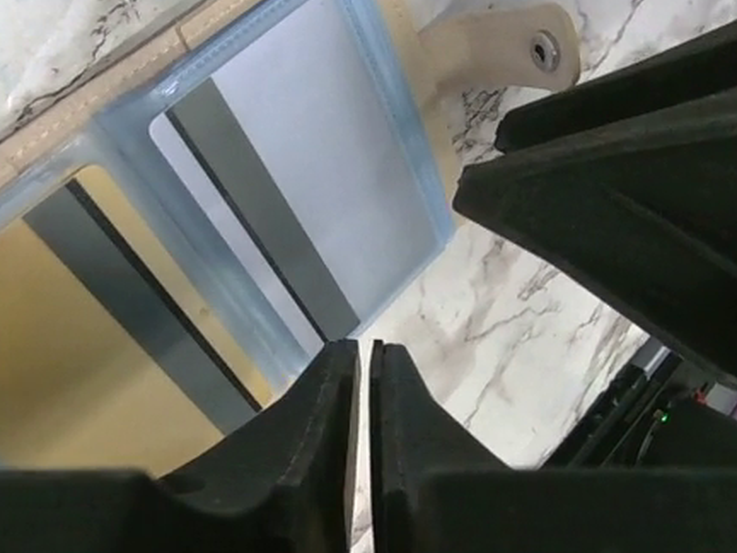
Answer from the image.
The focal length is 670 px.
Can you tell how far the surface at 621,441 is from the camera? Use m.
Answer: 0.377 m
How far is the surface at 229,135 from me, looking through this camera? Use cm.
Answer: 15.1 cm
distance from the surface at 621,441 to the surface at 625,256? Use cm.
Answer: 26.4 cm
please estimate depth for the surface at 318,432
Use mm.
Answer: 91 mm
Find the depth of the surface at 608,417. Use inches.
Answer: 14.6 in
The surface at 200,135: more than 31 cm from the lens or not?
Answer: No
